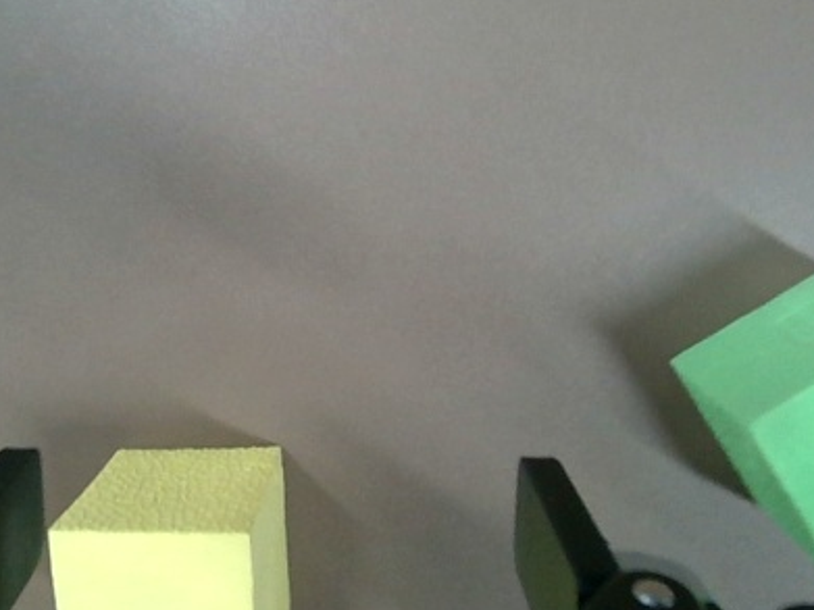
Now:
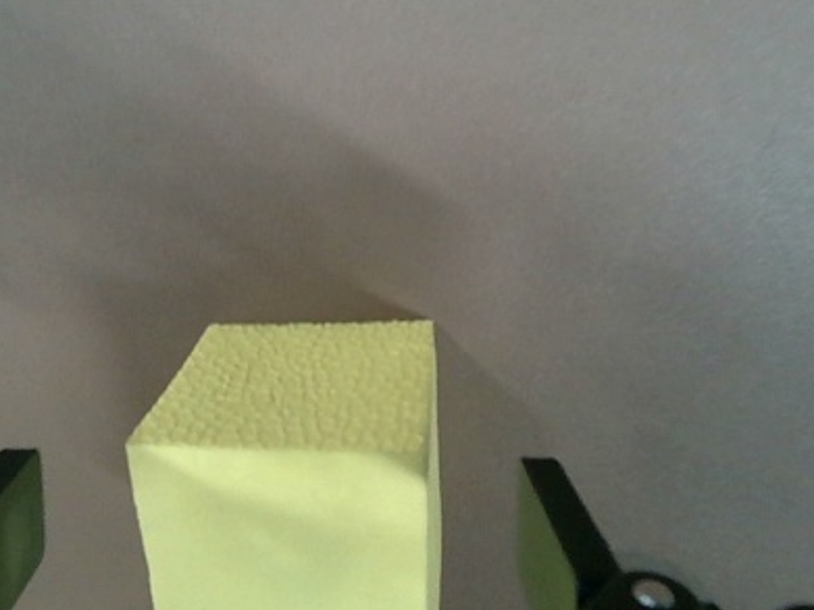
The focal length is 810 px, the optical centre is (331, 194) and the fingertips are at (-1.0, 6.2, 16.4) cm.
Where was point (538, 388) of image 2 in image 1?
[358, 500]
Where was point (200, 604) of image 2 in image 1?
out of view
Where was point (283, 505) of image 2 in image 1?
[155, 574]
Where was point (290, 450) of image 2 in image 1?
[161, 534]
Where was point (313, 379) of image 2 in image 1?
[186, 487]
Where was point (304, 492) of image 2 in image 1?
[171, 565]
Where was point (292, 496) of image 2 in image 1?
[162, 568]
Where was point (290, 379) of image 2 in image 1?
[170, 487]
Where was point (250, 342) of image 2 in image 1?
[146, 462]
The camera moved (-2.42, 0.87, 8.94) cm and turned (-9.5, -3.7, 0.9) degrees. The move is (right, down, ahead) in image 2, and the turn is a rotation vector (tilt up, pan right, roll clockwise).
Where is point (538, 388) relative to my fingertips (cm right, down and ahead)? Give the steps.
Match in image 1: (358, 500)
Lens distortion: small
Corrected for the turn = (358, 500) rotated by (9.5, 3.7, -0.9) degrees = (412, 354)
Disparity in x = 412 - 538 = -126 px
Pixels from centre = 412 - 331 = 81 px
Depth = (focal length × move right - pixels from centre × move ahead) / disparity = (810 × (-2.42) - 81 × 8.94) / (-126) = (-1960.2 - 724.14) / (-126) = -2684.34 / (-126) = 21.3 cm
Right of the camera = (x - centre x) × depth / focal length = (538 - 331) × 21.3 / 810 = 5.4 cm
Down from the camera = (y - centre y) × depth / focal length = (388 - 194) × 21.3 / 810 = 5.1 cm
Offset = (right, down, depth) - fingertips = (5.4, 5.1, 21.3) - (-1.0, 6.2, 16.4) = (6.4, -1.1, 4.9) cm
Would closing now pinch that exact spot? no
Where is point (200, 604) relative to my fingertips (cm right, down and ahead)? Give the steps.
Match in image 1: out of view, so can't triangulate
Estimated depth ≈ 16.8 cm
Right of the camera = (x - centre x) × depth / focal length = (200 - 331) × 16.8 / 810 = -2.7 cm
Down from the camera = (y - centre y) × depth / focal length = (604 - 194) × 16.8 / 810 = 8.5 cm
Offset = (right, down, depth) - fingertips = (-2.7, 8.5, 16.8) - (-1.0, 6.2, 16.4) = (-1.7, 2.3, 0.4) cm
Would closing now pinch that exact spot? no
